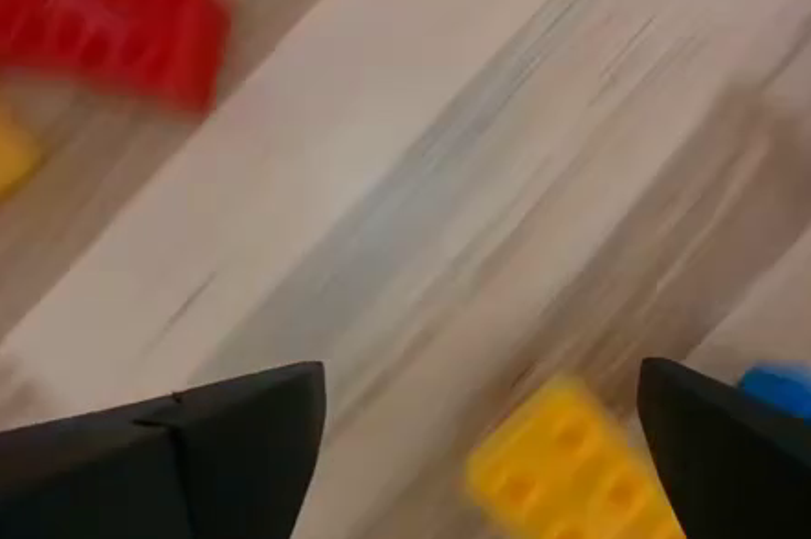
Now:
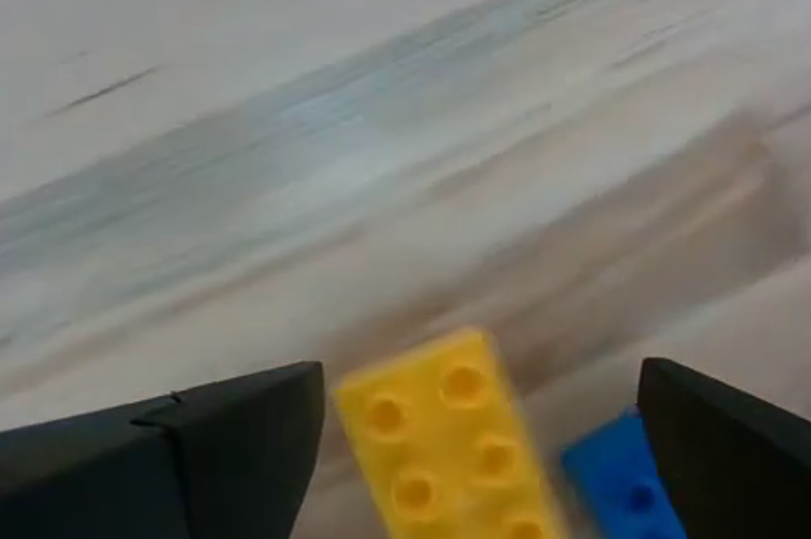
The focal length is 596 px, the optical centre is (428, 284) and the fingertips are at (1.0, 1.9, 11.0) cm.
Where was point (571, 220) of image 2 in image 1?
[613, 244]
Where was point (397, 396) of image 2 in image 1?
[519, 465]
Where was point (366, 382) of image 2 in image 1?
[488, 463]
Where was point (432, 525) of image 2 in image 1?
out of view
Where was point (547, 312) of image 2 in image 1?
[622, 332]
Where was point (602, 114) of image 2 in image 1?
[606, 139]
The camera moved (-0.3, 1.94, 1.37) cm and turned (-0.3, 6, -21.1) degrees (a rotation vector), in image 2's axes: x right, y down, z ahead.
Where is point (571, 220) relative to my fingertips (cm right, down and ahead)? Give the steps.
In image 1: (613, 244)
Lens distortion: small
With the camera's turn undone = (613, 244) rotated by (0.3, -6, 21.1) degrees = (550, 298)
Disparity in y = 298 - 220 = 78 px
Pixels from centre = 298 - 284 = 14 px
Depth = (focal length · move down - pixels from centre · move ahead) / disparity = (596 · 1.94 - 14 · 1.37) / 78 = (1156.24 - 19.18) / 78 = 1137.06 / 78 = 14.6 cm
Right of the camera = (x - centre x) · depth / focal length = (571 - 428) · 14.6 / 596 = 3.5 cm
Down from the camera = (y - centre y) · depth / focal length = (220 - 284) · 14.6 / 596 = -1.6 cm
From the fingertips = (right, down, depth) - fingertips = (3.5, -1.6, 14.6) - (1.0, 1.9, 11.0) = (2.5, -3.5, 3.6) cm
Would the fingertips close on that exact spot? no
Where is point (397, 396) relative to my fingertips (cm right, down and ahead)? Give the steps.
In image 1: (519, 465)
Lens distortion: small
With the camera's turn undone = (519, 465) rotated by (0.3, -6, 21.1) degrees = (387, 470)
Disparity in y = 470 - 396 = 74 px
Pixels from centre = 470 - 284 = 186 px
Depth = (focal length · move down - pixels from centre · move ahead) / disparity = (596 · 1.94 - 186 · 1.37) / 74 = (1156.24 - 254.82) / 74 = 901.42 / 74 = 12.2 cm
Right of the camera = (x - centre x) · depth / focal length = (397 - 428) · 12.2 / 596 = -0.6 cm
Down from the camera = (y - centre y) · depth / focal length = (396 - 284) · 12.2 / 596 = 2.3 cm
From the fingertips = (right, down, depth) - fingertips = (-0.6, 2.3, 12.2) - (1.0, 1.9, 11.0) = (-1.6, 0.4, 1.2) cm
Would the fingertips close on that exact spot? maybe
